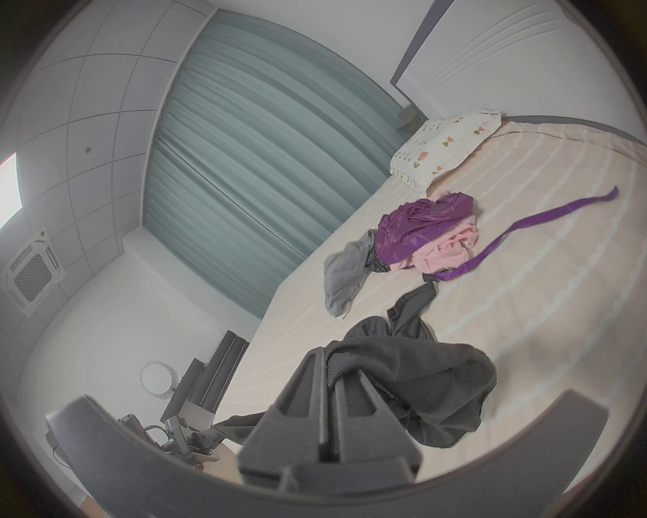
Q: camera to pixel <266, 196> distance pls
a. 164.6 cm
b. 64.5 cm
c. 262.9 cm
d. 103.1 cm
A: a.
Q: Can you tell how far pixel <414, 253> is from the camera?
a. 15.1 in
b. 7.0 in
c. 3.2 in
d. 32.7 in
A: a.
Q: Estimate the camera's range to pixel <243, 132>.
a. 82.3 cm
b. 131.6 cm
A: b.
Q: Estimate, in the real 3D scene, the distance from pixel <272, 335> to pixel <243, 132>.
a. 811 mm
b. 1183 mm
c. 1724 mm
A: c.
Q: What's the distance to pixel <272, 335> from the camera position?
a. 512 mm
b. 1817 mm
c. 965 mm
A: c.
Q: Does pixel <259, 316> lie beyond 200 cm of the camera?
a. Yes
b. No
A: a.
